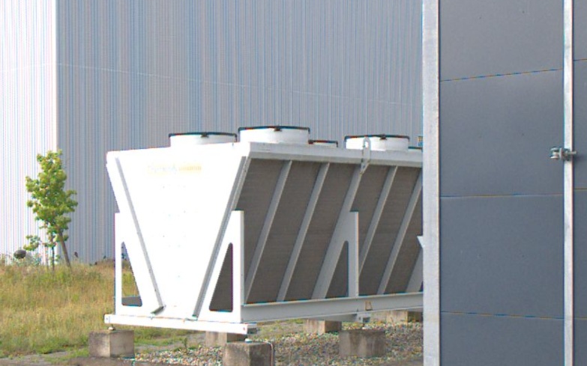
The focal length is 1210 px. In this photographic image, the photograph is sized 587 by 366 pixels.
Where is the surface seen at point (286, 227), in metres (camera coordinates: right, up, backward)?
(-0.08, -0.51, -14.24)

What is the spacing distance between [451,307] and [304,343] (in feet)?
26.0

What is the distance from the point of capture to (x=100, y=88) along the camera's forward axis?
148 ft

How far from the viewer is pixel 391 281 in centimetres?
1626

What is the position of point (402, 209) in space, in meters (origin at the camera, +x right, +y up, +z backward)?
(1.41, -0.34, -15.77)

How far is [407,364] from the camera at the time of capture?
13.8 m

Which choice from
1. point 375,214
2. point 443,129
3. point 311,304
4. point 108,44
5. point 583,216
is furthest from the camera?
point 108,44

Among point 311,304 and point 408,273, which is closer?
point 311,304

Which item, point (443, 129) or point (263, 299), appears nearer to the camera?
point (443, 129)

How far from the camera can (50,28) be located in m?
43.8

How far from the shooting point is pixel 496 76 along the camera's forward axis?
8.61m

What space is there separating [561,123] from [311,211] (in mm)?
6354

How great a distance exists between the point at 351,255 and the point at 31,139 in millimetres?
31512

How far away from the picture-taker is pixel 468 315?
8713 millimetres

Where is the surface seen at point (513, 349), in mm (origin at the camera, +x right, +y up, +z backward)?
(1539, -1112, -8510)

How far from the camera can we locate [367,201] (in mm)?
15154

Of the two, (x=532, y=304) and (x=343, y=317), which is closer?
(x=532, y=304)

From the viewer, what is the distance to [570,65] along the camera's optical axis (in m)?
8.05

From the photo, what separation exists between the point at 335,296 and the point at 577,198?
7.74 meters

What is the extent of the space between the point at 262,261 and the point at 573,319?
6.51 m

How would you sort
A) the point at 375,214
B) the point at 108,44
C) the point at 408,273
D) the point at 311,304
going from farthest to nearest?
the point at 108,44 > the point at 408,273 > the point at 375,214 > the point at 311,304

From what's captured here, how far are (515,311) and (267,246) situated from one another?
5858 mm

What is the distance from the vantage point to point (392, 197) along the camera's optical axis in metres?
15.6
